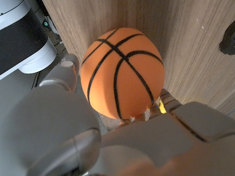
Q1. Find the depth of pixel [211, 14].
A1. About 7.0 inches.

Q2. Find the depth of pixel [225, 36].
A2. About 7.8 inches.

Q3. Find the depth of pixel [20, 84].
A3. About 44.0 inches.

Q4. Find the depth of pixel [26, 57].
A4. About 15.6 inches.

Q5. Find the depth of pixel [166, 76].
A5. About 10.6 inches.

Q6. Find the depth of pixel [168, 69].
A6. About 10.0 inches.

